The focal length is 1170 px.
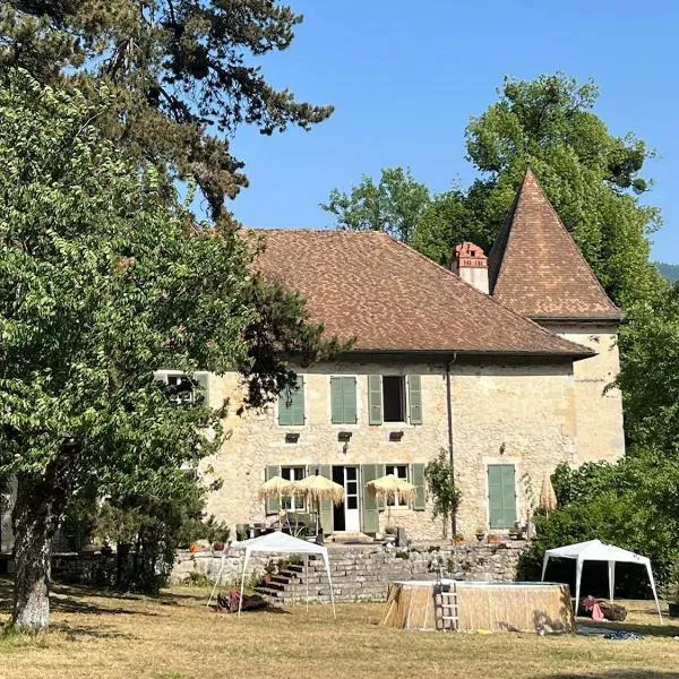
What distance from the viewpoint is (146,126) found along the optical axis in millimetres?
20094

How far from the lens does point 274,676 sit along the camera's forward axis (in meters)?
13.9

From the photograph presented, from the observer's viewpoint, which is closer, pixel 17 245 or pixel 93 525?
pixel 17 245

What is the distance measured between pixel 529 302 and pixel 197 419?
20656 mm

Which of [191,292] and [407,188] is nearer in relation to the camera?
[191,292]

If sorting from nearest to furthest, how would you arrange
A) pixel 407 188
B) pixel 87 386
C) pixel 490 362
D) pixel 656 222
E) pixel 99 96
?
pixel 87 386
pixel 99 96
pixel 490 362
pixel 656 222
pixel 407 188

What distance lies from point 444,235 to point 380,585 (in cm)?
2373

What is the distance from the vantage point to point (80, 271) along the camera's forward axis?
1450 centimetres

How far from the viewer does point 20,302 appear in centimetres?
1451

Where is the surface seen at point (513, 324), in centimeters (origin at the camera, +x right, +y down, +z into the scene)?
(495, -44, 3344)

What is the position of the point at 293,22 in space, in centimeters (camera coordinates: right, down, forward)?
(-88, -609, 2253)

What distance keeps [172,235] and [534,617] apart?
31.5 feet

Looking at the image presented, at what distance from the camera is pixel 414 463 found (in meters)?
31.5

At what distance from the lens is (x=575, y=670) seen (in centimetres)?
1485

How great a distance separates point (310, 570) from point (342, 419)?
595cm

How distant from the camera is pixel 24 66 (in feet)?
62.5

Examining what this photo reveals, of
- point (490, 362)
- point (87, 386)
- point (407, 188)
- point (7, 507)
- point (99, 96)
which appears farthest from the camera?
point (407, 188)

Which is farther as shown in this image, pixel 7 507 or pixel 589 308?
pixel 589 308

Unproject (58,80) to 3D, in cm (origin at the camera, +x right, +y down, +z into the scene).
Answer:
(-450, -414, 1878)

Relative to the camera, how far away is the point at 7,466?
1463cm

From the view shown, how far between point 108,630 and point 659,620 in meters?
11.8

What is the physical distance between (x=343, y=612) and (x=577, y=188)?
24736mm

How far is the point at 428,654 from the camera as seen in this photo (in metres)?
16.4
